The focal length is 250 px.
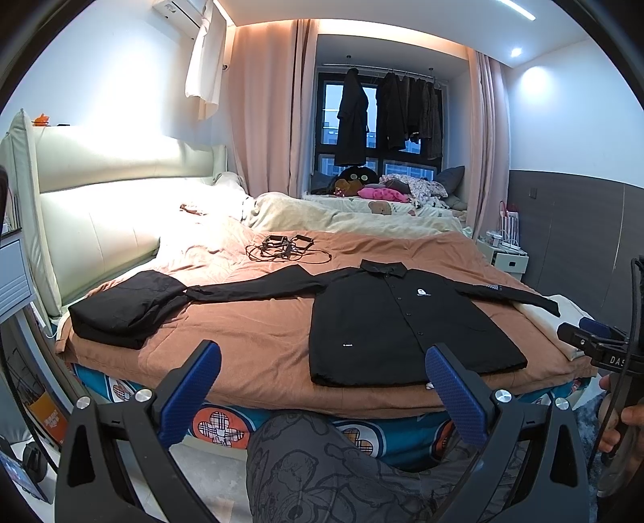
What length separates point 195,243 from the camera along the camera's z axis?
3.348 ft

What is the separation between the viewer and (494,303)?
69.4 cm

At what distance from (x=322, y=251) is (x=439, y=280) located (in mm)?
559

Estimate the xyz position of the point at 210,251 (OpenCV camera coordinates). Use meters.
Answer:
(-0.477, -0.098, 1.016)

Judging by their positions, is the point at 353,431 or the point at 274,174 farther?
the point at 274,174

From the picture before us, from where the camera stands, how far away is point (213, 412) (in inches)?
17.59

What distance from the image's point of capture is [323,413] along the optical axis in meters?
0.40

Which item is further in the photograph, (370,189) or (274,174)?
(370,189)

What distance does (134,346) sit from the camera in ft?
1.32

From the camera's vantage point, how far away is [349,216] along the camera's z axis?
1.53m

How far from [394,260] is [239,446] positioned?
0.96 metres

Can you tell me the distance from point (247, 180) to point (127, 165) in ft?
3.73

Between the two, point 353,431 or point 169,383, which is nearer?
point 169,383

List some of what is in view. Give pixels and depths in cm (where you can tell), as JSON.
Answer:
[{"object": "folded black garment", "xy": [125, 308], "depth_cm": 43.8}, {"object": "window", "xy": [371, 109]}, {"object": "orange-brown quilt", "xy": [249, 322], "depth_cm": 57.8}, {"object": "black button shirt", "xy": [403, 322], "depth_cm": 59.2}]

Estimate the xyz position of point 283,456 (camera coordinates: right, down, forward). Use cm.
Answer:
(-5.2, 25.9, 28.1)

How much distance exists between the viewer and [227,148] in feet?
5.88

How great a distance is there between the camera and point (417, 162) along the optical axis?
258.7cm

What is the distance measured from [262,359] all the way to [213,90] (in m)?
1.82
